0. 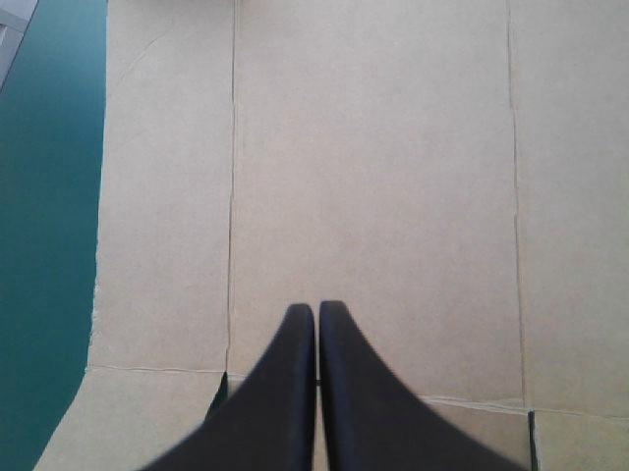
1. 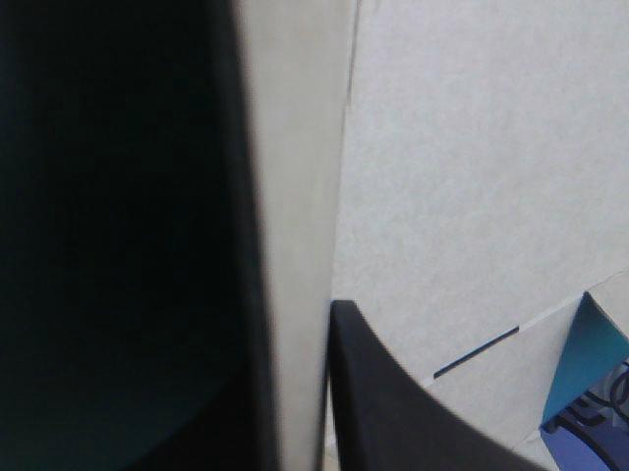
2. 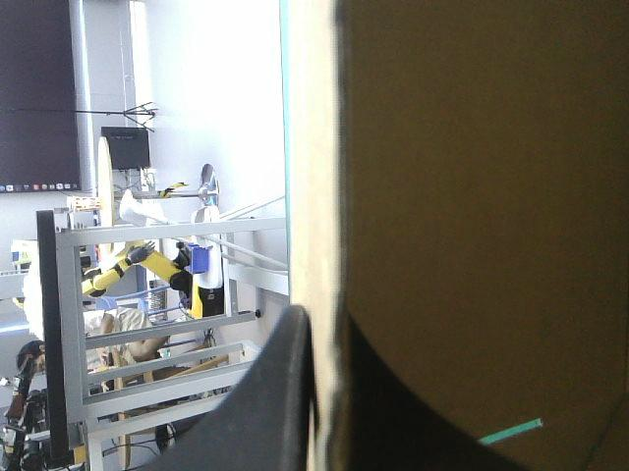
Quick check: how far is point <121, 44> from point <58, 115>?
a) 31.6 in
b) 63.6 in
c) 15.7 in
a

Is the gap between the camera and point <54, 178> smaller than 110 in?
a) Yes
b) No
b

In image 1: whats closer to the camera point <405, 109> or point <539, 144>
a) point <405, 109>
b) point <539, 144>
a

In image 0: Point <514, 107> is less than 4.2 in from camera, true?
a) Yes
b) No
b

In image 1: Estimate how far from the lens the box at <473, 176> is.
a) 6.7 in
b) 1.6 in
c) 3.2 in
a

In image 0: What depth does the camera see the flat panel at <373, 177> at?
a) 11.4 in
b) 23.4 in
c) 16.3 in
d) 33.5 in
a

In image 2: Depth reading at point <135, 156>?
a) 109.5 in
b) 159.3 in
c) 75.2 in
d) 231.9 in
b

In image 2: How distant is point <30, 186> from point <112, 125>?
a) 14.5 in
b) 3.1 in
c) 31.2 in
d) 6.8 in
c

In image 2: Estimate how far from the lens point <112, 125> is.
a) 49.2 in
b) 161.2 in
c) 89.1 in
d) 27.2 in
b

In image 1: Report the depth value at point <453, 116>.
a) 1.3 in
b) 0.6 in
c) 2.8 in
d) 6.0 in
d

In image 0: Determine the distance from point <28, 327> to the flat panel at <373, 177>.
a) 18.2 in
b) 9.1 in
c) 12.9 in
c

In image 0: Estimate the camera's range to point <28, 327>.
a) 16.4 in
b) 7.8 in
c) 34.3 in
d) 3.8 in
a

